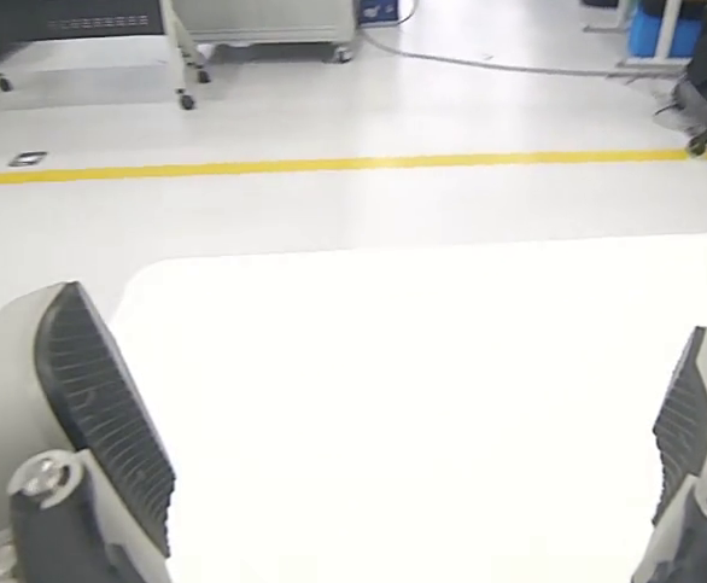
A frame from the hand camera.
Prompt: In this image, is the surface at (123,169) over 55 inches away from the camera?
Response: Yes.

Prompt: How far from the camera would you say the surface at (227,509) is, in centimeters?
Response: I'd estimate 33.1 centimeters.

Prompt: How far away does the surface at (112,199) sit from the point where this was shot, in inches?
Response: The depth is 79.3 inches.

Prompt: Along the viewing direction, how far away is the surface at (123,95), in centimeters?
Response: It's about 273.4 centimeters away.

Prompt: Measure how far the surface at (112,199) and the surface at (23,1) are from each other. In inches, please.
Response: About 46.8 inches, straight-line.

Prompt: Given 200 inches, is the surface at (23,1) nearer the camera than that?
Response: Yes.

